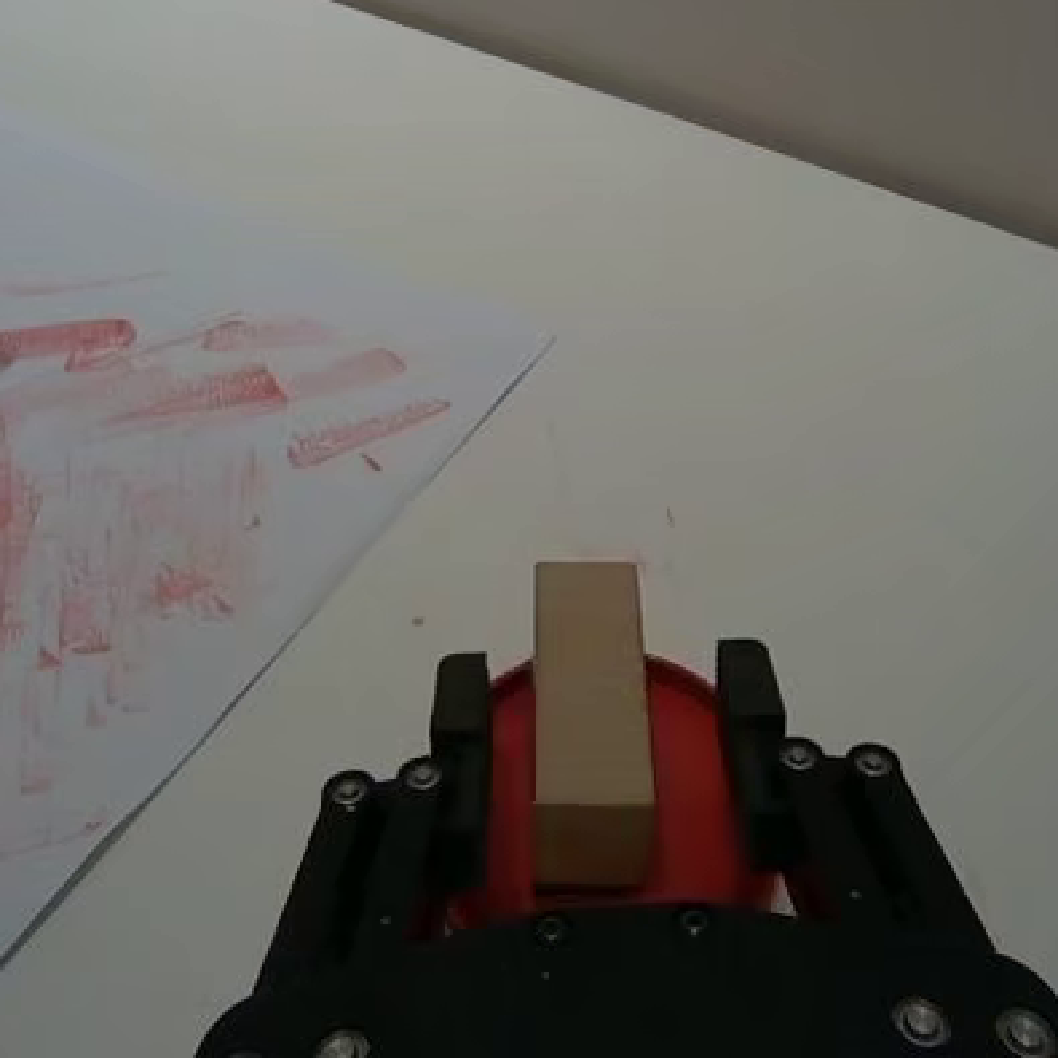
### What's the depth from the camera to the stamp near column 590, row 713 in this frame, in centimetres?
15.5

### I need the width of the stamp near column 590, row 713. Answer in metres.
0.016

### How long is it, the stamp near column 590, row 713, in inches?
2.0

